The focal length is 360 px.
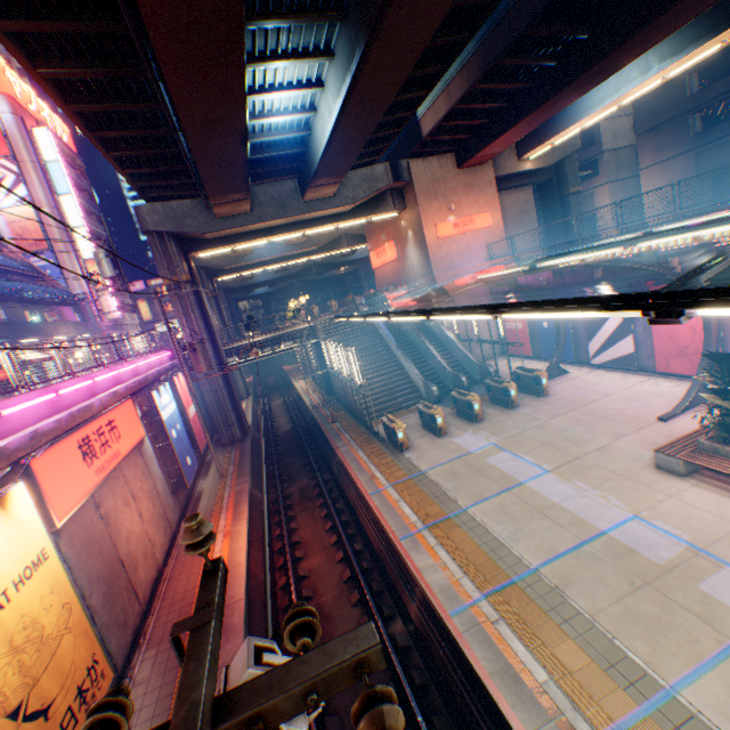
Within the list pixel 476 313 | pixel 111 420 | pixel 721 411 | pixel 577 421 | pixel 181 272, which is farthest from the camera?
pixel 181 272

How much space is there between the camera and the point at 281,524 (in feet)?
51.6

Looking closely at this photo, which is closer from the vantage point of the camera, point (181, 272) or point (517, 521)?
point (517, 521)

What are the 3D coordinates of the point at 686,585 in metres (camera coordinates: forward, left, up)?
(7.41, -6.52, -4.48)

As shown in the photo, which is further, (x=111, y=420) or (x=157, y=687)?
(x=111, y=420)

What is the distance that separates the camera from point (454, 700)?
7.78 meters

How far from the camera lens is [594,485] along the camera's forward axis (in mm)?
11062

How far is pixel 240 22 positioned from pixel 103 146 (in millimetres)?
9866

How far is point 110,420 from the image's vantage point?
11562mm

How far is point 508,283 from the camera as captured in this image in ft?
63.0

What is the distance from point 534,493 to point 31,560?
12.1 metres

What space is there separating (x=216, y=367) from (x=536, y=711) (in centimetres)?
2222

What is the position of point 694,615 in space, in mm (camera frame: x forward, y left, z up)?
(6836, -6163, -4689)

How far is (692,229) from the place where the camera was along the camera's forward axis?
553cm

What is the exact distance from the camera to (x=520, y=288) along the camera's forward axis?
766 inches

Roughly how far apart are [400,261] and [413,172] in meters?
7.24

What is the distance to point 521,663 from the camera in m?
6.83

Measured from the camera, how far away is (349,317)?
43.7ft

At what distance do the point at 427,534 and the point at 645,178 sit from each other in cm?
4058

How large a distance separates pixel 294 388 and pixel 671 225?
3492 centimetres

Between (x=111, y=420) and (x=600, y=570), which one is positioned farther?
(x=111, y=420)

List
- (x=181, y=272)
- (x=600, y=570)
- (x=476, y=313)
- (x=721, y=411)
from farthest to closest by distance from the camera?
(x=181, y=272), (x=721, y=411), (x=600, y=570), (x=476, y=313)

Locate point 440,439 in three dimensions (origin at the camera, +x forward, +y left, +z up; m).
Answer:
(16.80, -3.49, -3.44)
